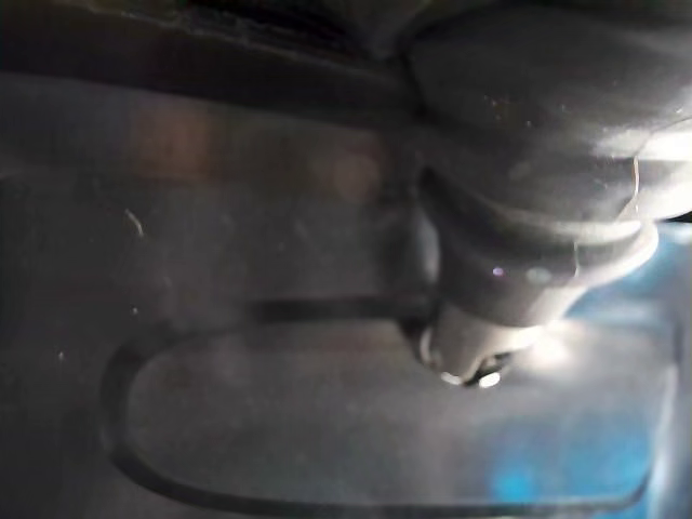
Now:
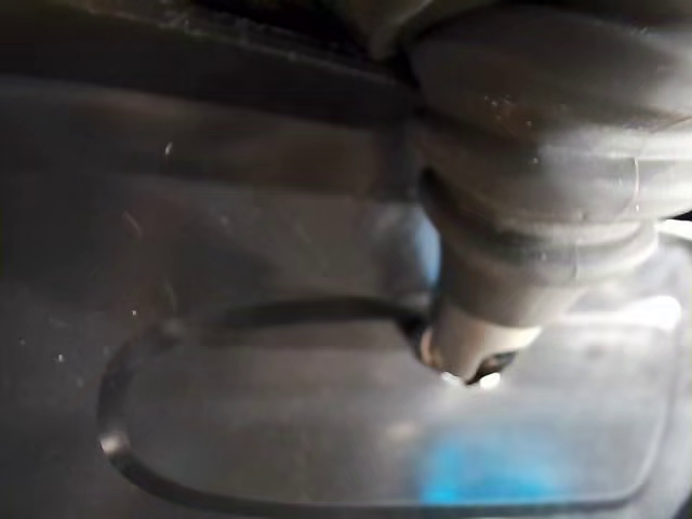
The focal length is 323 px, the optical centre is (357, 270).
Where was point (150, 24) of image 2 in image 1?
on the gripper
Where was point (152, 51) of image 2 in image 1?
on the gripper
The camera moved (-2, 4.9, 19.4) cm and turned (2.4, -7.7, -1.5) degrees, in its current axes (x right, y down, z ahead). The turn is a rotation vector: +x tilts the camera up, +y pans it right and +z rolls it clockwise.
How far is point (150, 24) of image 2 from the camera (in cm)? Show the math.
Match in image 1: it moves with the camera, so can't triangulate
Depth ~ 6.7 cm
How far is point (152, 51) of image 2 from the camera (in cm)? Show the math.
Match in image 1: it moves with the camera, so can't triangulate
Depth ~ 6.8 cm
